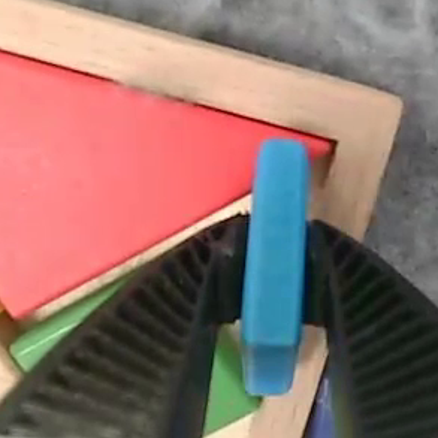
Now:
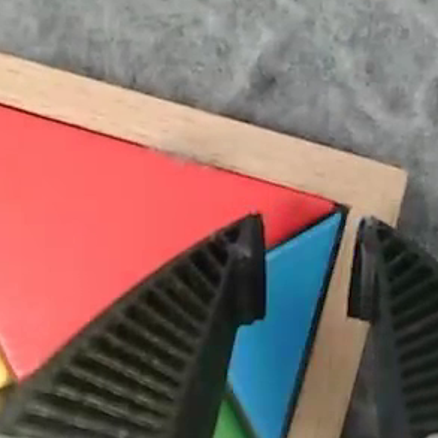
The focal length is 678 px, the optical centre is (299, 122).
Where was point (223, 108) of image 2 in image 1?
[194, 23]
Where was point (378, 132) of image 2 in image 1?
[372, 44]
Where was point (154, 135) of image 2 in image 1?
[117, 66]
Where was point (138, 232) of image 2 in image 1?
[108, 171]
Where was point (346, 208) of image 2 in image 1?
[333, 142]
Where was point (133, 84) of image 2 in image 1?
out of view
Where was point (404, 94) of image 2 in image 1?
out of view
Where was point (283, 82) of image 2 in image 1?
out of view
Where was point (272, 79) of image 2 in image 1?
out of view
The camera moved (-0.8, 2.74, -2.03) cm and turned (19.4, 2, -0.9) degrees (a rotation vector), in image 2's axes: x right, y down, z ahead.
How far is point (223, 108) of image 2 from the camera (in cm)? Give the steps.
Match in image 1: (194, 23)
Lens distortion: small
Corrected for the turn = (194, 23) rotated by (-19.4, -2, 0.9) degrees = (168, 253)
Disparity in y = 253 - 108 = 145 px
Pixels from centre = 253 - 122 = 131 px
Depth = (focal length × move down - pixels from centre × move ahead) / disparity = (678 × 2.74 - 131 × (-2.03)) / 145 = (1857.72 - (-265.93)) / 145 = 2123.65 / 145 = 14.6 cm
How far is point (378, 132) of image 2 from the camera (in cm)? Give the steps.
Match in image 1: (372, 44)
Lens distortion: small
Corrected for the turn = (372, 44) rotated by (-19.4, -2, 0.9) degrees = (348, 277)
Disparity in y = 277 - 132 = 145 px
Pixels from centre = 277 - 122 = 155 px
Depth = (focal length × move down - pixels from centre × move ahead) / disparity = (678 × 2.74 - 155 × (-2.03)) / 145 = (1857.72 - (-314.65)) / 145 = 2172.37 / 145 = 15.0 cm
